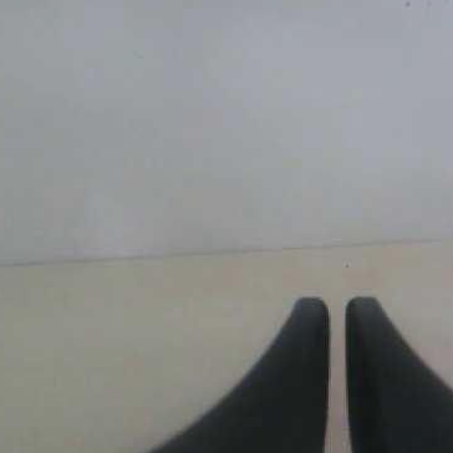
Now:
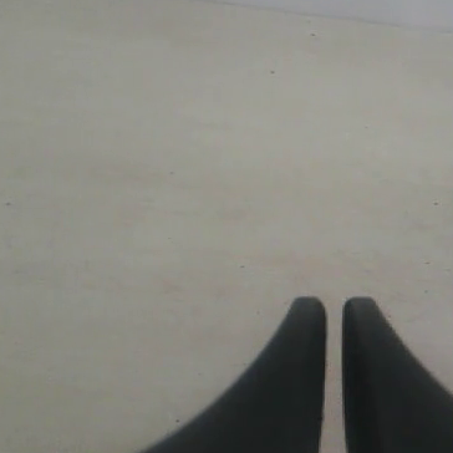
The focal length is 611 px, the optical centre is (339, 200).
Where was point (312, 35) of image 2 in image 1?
[342, 267]
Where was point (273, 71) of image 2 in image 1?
hidden
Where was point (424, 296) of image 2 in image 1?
out of view
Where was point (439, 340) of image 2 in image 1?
out of view
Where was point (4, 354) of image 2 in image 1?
out of view
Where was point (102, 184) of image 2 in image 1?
out of view
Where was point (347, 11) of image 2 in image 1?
[370, 240]
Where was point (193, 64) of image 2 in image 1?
[242, 316]
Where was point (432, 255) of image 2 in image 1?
out of view
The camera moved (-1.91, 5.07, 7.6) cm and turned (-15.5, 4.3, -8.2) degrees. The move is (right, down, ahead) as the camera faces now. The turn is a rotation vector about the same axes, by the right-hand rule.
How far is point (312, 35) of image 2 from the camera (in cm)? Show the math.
In image 1: (342, 267)
Lens distortion: small
Without the rotation = (342, 267) rotated by (15.5, -4.3, 8.2) degrees = (298, 97)
Shift in y = 97 - 35 = 62 px
Pixels from centre = 97 - 200 = -103 px
Depth = (focal length × move down - pixels from centre × move ahead) / shift = (611 × 5.07 - (-103) × 7.6) / 62 = (3097.77 - (-782.8)) / 62 = 3880.57 / 62 = 62.6 cm
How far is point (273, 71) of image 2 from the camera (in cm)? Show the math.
In image 1: hidden, so can't triangulate
Estimated depth ≈ 55.9 cm
